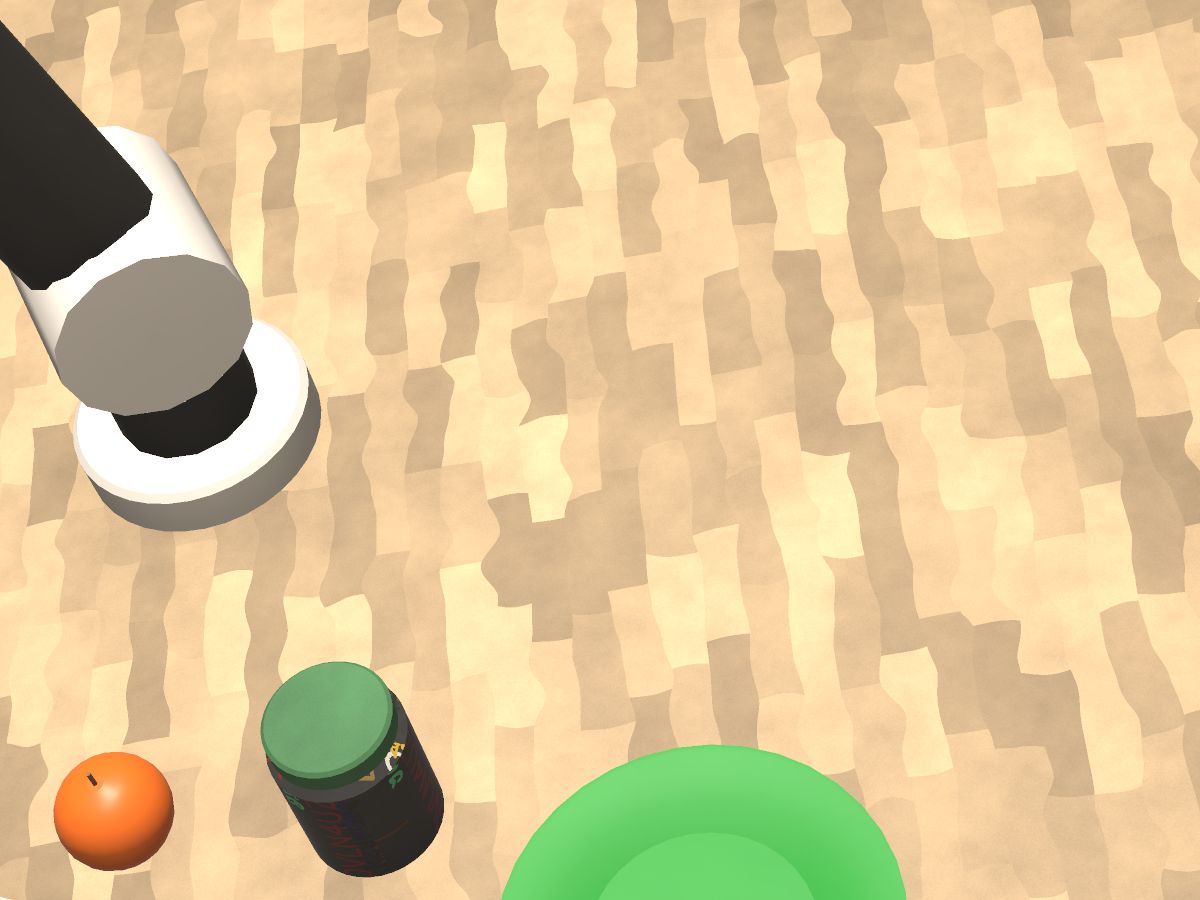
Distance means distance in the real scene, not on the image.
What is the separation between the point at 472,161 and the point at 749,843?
0.54 metres

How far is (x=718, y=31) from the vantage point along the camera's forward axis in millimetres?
1549

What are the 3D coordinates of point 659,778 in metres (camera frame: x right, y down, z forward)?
(0.030, 0.166, 1.191)

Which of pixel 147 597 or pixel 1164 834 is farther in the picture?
pixel 147 597

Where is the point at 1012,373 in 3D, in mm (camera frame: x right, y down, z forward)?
(232, -43, 1327)

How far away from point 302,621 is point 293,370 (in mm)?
160

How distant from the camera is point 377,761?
3.723ft

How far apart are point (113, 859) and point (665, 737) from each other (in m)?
0.29

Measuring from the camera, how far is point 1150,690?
3.891ft

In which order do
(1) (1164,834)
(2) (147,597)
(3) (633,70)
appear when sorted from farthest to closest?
(3) (633,70) > (2) (147,597) > (1) (1164,834)

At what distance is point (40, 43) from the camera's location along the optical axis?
1.67m

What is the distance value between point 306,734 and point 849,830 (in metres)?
0.27

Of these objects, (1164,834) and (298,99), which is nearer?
(1164,834)

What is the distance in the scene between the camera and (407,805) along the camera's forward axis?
116.8cm

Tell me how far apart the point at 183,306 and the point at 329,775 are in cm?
28.0

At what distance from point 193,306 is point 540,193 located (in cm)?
30.4

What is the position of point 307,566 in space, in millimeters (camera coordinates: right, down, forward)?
(-166, 66, 1336)

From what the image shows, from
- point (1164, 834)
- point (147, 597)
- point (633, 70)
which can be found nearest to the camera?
point (1164, 834)

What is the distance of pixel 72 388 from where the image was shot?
1257 millimetres

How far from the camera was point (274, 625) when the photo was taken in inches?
51.75

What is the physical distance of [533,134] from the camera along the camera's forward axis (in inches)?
59.88

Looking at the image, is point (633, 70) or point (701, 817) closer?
point (701, 817)

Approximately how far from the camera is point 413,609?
130.3 centimetres
